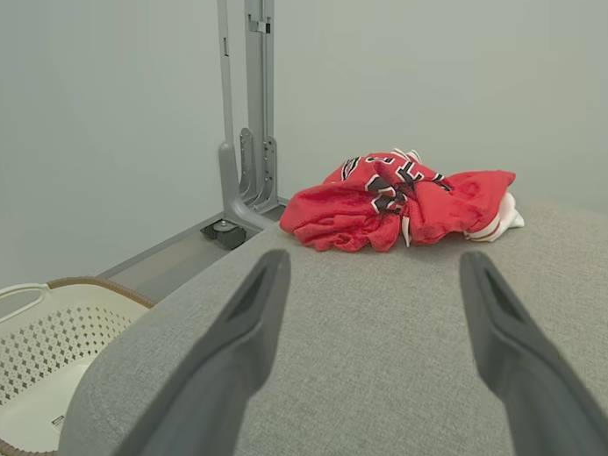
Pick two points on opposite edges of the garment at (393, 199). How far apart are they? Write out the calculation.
Physical size ≈ 22.9 cm
Edge pixels: (285, 210), (506, 188)
Apparent size = √((506 - 285)² + (210 - 188)²) = 222 px
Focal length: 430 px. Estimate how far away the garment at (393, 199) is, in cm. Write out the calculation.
Distance = focal length · physical size / apparent size = 430 · 22.9 / 222 = 44.4 cm
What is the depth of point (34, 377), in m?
0.651
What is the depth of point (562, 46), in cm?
73.7
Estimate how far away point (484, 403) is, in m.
0.265
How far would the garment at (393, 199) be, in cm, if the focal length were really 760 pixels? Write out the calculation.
Distance = focal length · physical size / apparent size = 760 · 22.9 / 222 = 78.4 cm
